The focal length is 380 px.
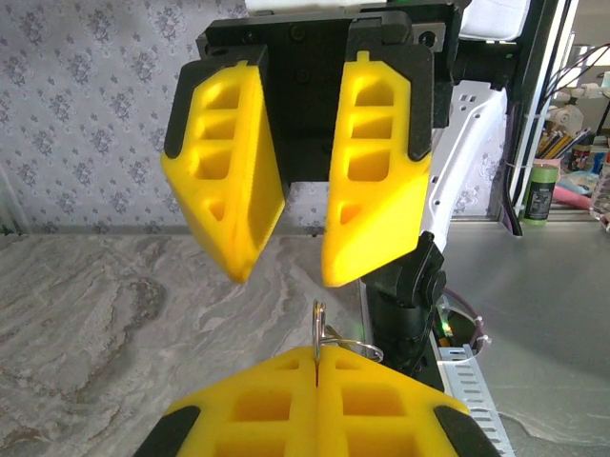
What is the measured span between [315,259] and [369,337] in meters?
0.191

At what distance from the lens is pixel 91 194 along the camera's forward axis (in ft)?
2.527

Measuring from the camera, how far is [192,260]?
2.086ft

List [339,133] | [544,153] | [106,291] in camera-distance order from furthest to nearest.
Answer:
[544,153] > [106,291] > [339,133]

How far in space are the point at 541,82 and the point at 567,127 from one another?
523 mm

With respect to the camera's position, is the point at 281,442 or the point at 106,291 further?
the point at 106,291

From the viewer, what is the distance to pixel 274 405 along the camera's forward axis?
7.3 centimetres

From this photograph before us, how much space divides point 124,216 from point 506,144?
76.9 cm

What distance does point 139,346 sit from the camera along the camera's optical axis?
0.473 m

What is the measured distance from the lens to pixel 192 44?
62.2cm

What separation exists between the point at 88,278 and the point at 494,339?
60.8 cm

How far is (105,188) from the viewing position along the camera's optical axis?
76.2 cm

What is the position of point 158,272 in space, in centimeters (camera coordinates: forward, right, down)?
(60.8, -24.6, 7.1)

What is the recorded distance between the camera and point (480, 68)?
39.7cm

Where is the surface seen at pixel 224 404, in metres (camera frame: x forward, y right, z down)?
(0.066, -0.015, 0.031)

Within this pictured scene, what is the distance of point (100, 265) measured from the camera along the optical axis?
24.86 inches

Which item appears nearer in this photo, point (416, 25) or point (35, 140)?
point (416, 25)

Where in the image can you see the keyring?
[317, 328]
